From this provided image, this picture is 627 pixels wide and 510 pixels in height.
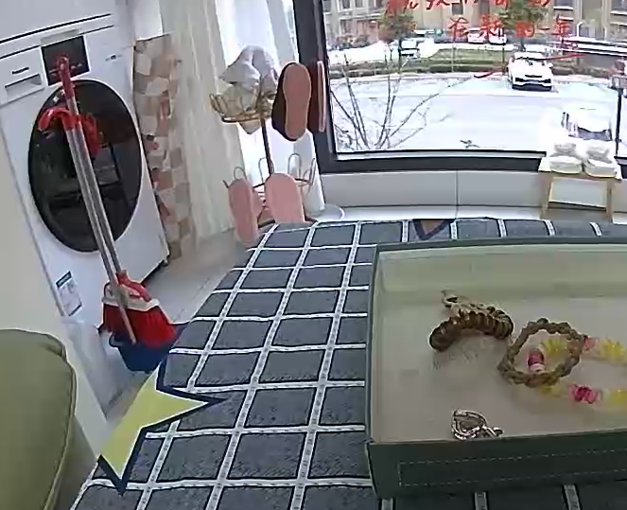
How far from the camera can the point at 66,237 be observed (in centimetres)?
148.1

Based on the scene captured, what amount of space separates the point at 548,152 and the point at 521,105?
236mm

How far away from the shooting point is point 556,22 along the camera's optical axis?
1.82m

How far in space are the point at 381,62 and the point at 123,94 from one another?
2.944 ft

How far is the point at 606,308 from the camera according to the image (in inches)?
14.19

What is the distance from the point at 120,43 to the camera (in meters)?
1.69

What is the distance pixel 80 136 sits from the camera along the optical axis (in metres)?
1.19

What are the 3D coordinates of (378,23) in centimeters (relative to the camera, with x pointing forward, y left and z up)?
(199.9, -19.4, 85.2)

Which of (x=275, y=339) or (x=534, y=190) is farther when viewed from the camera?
(x=534, y=190)

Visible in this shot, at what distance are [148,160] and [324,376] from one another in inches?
66.33

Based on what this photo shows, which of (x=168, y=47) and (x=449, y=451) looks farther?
(x=168, y=47)

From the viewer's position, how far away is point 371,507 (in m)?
0.24

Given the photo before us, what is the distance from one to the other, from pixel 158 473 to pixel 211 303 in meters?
0.17

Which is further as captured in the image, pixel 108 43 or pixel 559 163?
pixel 559 163

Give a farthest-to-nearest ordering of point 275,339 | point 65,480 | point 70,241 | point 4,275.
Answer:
point 70,241, point 4,275, point 65,480, point 275,339

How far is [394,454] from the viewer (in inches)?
9.23

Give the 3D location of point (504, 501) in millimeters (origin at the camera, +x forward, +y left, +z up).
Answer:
(232, -84, -108)

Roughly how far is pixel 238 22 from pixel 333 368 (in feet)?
6.05

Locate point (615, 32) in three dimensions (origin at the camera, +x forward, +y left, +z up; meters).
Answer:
(1.759, -0.974, 0.850)

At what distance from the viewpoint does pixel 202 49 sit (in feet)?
6.25

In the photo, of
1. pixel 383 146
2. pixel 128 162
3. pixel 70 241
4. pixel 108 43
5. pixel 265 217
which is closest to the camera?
pixel 70 241

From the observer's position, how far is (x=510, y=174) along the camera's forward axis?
200.3 centimetres

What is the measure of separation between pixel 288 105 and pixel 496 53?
76.2 cm
